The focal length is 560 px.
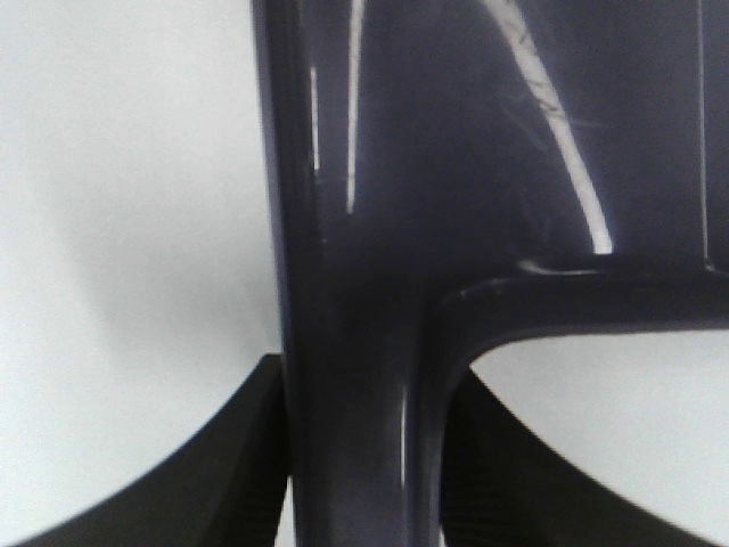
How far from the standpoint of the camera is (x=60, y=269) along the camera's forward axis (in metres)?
0.134

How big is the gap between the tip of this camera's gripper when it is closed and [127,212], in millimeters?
67

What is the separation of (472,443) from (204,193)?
0.077 m

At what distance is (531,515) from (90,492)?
13.3cm

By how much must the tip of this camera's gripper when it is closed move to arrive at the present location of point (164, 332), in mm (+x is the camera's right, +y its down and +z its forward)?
(-48, -11, 16)

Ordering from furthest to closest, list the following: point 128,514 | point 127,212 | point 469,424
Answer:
point 127,212, point 469,424, point 128,514

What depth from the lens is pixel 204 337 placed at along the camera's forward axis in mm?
136

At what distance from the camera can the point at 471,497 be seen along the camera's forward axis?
88 millimetres

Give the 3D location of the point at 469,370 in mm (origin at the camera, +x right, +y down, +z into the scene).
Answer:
(21, 24, 110)

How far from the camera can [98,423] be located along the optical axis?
146mm

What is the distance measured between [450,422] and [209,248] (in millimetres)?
66

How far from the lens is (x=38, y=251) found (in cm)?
13.3

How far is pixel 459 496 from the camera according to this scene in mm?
95

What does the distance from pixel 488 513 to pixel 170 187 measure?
0.300 feet

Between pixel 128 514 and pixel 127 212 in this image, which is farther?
pixel 127 212

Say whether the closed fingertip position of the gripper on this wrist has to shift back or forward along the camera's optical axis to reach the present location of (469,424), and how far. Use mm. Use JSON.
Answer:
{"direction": "back", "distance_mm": 30}

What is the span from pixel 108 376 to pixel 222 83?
0.079 m

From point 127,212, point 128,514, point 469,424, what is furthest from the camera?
point 127,212

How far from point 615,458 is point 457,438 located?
0.063m

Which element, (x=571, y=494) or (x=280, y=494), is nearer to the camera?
(x=571, y=494)

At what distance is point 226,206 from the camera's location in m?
0.126

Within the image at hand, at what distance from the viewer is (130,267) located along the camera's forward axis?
133 mm

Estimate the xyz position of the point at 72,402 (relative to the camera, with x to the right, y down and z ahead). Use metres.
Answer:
(-0.074, 0.039, 0.145)

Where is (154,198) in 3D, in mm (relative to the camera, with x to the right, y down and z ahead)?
(-47, -11, 127)

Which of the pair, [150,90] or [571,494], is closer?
[571,494]

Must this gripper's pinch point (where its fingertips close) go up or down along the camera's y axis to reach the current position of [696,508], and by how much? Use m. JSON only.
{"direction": "down", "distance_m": 0.032}

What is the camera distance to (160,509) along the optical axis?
66 mm
